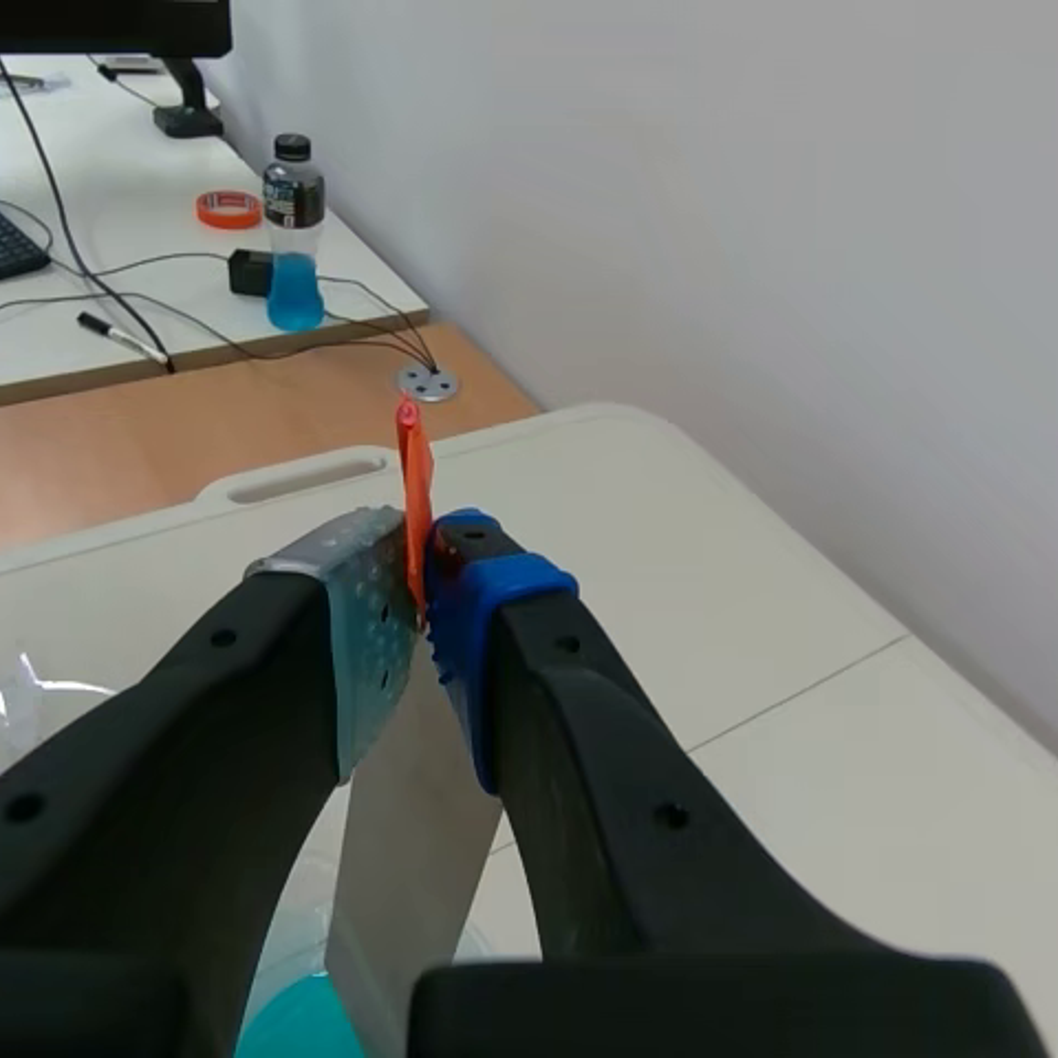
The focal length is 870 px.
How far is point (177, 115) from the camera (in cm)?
139.8
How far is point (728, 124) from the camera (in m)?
0.68
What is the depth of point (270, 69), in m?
1.36
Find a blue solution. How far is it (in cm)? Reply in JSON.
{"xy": [294, 303], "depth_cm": 102.5}
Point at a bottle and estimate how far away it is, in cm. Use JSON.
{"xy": [294, 186], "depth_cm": 92.0}
